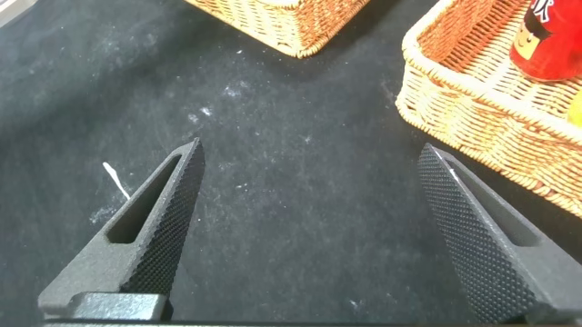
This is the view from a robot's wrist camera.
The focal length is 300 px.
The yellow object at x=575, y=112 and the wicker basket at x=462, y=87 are 7.6 centimeters apart.
